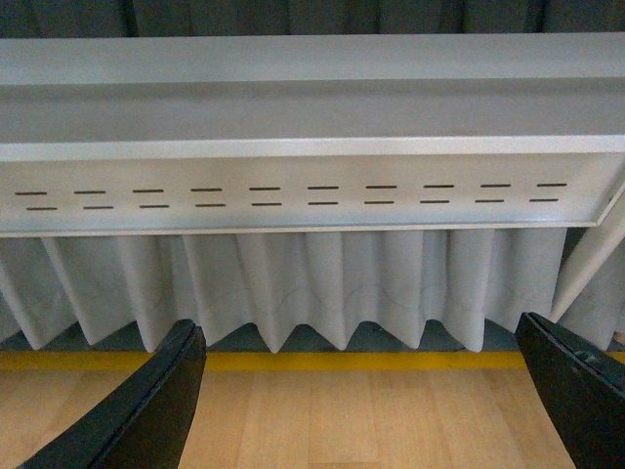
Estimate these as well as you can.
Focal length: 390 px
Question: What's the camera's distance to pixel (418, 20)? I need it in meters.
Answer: Approx. 0.554 m.

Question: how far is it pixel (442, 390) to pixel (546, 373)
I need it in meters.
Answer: Approx. 0.759 m.

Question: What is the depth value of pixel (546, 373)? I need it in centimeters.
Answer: Approx. 8.8 cm.

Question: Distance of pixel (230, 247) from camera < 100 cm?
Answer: Yes.

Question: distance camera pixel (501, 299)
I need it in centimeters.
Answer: Approx. 74.5 cm.

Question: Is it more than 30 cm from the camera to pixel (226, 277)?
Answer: Yes.

